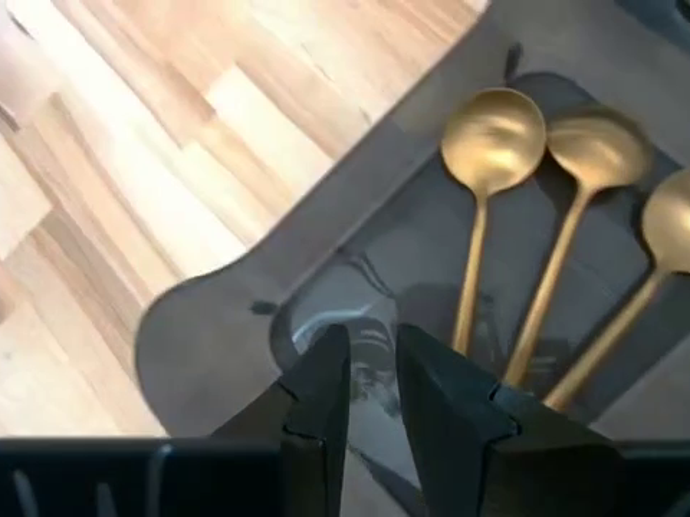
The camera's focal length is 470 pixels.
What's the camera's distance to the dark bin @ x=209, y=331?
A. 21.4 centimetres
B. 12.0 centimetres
A
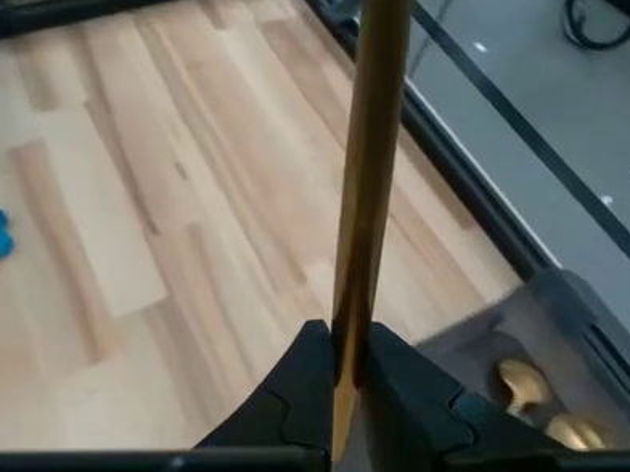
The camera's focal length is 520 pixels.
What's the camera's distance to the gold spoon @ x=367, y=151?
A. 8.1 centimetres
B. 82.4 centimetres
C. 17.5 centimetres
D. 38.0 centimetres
A
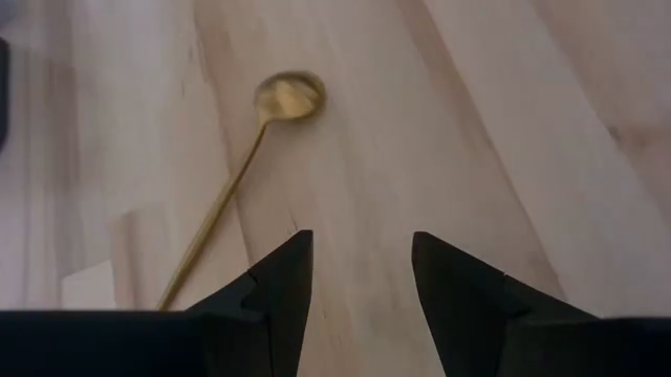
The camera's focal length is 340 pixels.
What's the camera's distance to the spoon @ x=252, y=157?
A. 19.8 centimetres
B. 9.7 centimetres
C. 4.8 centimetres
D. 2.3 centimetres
A
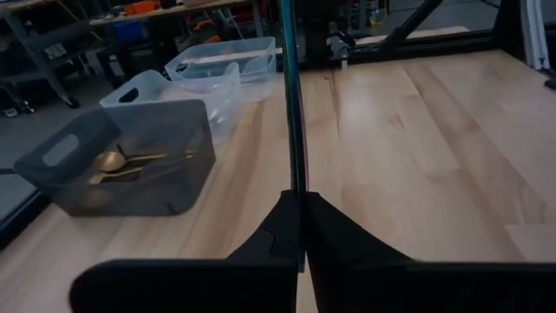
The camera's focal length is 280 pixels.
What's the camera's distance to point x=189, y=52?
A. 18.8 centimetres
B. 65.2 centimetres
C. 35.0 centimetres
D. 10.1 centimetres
B
